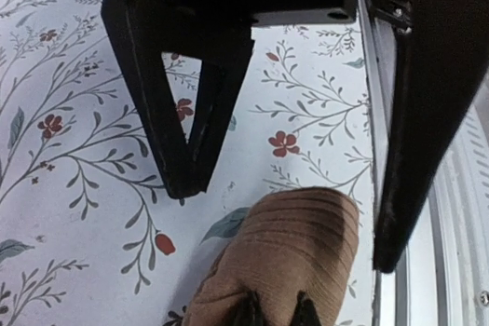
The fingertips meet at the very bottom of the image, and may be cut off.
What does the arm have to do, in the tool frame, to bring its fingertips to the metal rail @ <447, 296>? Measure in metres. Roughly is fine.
It's 0.10m right, 0.05m down and 0.04m forward in the gripper's frame.
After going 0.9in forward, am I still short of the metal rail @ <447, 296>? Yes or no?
yes
